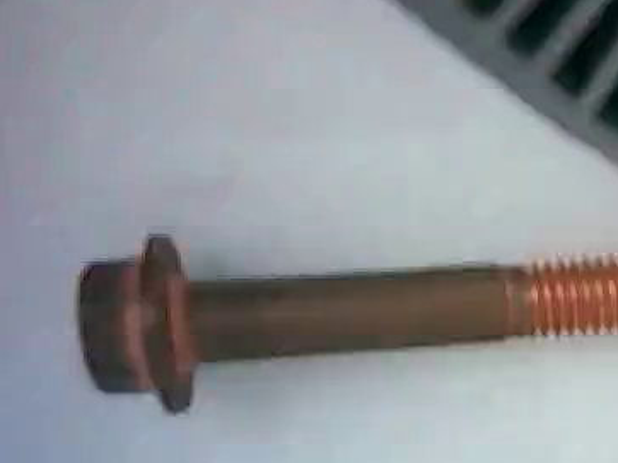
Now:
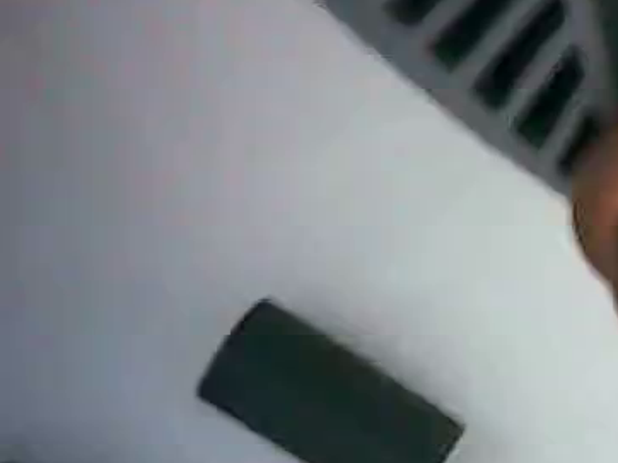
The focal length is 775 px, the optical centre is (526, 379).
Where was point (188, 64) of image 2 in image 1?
out of view
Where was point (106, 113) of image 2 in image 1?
out of view
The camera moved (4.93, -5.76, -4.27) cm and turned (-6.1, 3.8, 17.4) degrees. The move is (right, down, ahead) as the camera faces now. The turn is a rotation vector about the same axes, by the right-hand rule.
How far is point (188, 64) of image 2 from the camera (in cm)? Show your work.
Same point in image 1: out of view, so can't triangulate
Depth ≈ 25.7 cm
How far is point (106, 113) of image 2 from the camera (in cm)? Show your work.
Same point in image 1: out of view, so can't triangulate
Depth ≈ 25.9 cm
